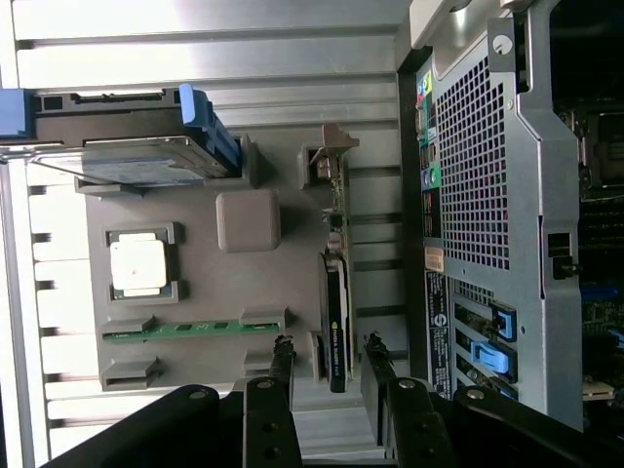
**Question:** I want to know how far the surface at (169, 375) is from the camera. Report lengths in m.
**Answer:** Around 0.320 metres

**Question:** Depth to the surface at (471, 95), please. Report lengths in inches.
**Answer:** Around 8.6 inches

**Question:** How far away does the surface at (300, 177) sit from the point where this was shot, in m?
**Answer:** Around 0.296 metres

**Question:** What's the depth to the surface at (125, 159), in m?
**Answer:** Around 0.198 metres

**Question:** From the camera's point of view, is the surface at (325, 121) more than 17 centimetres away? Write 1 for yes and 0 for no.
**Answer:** 1

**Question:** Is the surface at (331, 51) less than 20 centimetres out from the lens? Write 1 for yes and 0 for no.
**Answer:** 0

